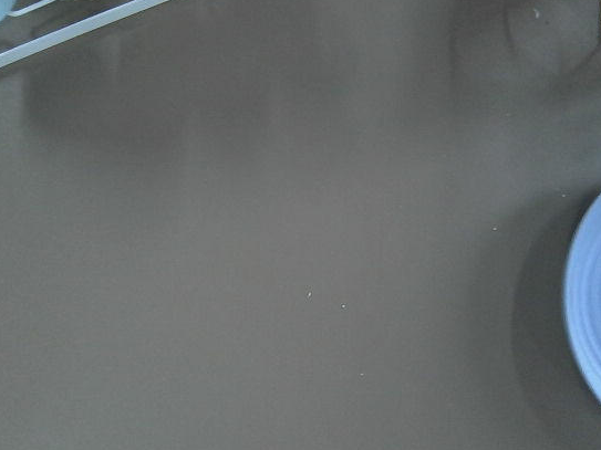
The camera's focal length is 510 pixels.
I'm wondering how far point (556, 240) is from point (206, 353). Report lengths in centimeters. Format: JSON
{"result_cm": 28.1}
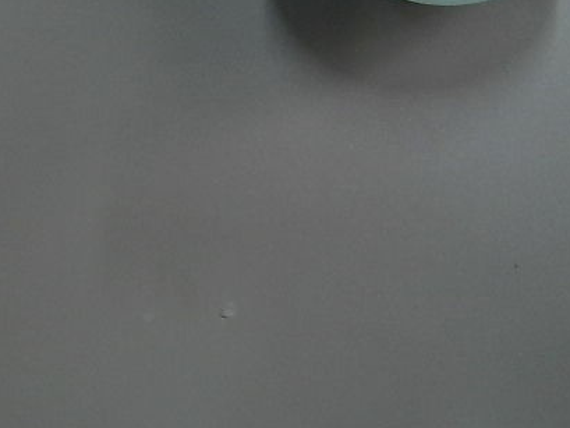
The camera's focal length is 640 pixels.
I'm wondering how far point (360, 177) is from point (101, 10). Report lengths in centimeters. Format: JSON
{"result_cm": 14.8}
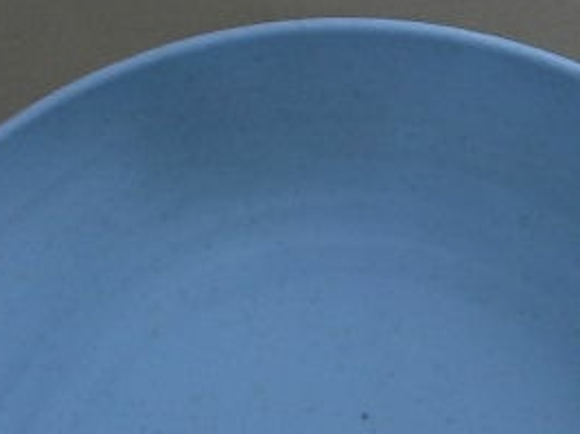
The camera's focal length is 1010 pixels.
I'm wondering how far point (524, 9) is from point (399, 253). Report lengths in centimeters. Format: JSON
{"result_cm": 6.0}
